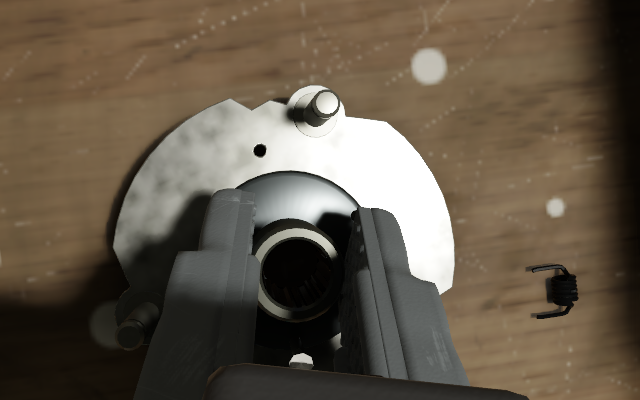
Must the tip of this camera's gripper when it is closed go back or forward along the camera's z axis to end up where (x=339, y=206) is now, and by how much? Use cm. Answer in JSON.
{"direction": "forward", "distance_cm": 1.9}

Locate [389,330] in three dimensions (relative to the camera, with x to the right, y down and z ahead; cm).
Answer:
(1.3, 2.4, 11.2)

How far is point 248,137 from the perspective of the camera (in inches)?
6.91

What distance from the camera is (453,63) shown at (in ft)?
0.700

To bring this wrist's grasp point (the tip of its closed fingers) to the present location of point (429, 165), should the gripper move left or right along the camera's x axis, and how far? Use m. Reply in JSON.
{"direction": "right", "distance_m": 0.044}

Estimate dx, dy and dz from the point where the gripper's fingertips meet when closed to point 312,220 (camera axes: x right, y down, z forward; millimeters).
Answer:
(3, -6, 19)

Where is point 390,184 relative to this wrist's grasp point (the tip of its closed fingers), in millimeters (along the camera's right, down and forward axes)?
(26, -16, 23)

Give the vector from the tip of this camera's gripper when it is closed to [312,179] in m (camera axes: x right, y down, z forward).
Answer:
(0.003, -0.017, 0.018)

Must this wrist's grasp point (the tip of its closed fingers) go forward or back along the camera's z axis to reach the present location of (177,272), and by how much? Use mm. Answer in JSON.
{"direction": "back", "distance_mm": 43}

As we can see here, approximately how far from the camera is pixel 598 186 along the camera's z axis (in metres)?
0.221

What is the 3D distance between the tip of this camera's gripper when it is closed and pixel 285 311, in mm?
18

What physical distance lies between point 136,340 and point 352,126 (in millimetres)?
83

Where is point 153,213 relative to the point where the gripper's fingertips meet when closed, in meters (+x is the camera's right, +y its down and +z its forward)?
(-0.041, -0.008, 0.015)

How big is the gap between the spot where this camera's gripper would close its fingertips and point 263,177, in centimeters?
2.7

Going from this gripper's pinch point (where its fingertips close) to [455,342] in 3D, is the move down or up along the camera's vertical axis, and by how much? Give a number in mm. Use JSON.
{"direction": "down", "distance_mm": 39}

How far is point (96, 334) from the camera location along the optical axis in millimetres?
202

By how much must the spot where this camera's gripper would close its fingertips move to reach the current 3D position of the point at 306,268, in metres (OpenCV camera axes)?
(0.001, 0.012, 0.051)

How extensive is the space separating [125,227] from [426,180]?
88 millimetres

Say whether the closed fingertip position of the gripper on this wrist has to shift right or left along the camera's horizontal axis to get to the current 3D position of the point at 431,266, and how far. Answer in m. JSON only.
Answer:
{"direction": "right", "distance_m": 0.039}

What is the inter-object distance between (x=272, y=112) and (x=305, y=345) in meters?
0.068
